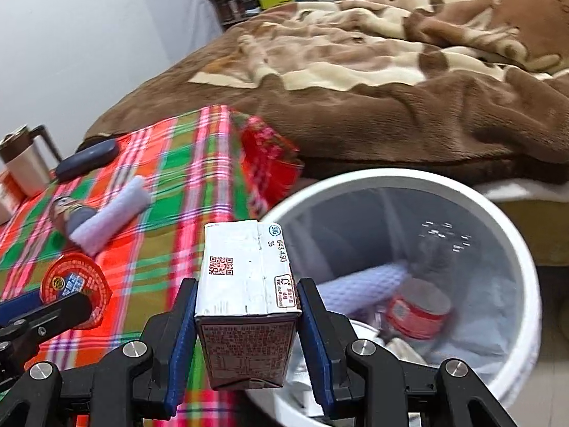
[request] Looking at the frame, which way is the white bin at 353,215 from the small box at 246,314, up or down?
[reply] Up.
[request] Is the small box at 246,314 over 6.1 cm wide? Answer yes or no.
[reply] No.
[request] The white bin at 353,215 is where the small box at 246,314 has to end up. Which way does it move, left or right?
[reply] Right.
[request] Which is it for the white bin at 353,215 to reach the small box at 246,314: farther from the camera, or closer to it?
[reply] Closer.
